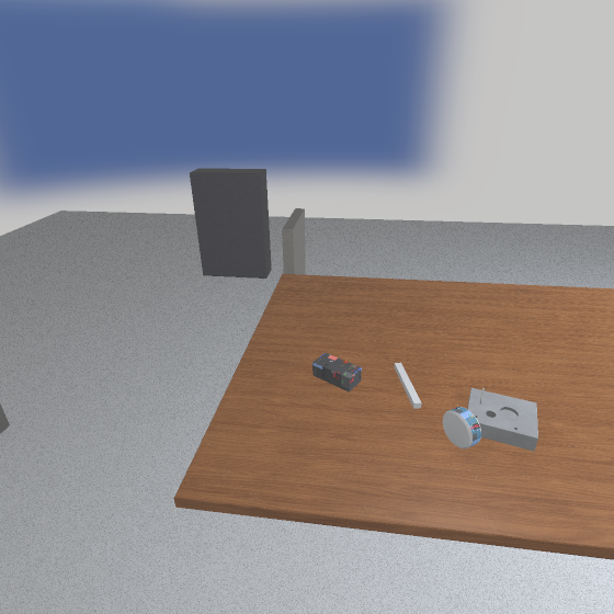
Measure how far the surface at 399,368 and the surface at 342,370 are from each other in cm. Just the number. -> 16.8
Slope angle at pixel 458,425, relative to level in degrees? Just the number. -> 89
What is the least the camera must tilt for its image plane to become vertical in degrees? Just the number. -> 28
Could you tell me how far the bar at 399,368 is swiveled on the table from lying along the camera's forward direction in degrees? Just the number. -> 5
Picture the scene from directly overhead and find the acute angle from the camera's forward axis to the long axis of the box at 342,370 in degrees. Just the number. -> 51
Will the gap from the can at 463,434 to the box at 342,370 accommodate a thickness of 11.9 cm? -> Yes
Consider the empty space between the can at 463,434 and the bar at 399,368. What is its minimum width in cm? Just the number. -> 8.8
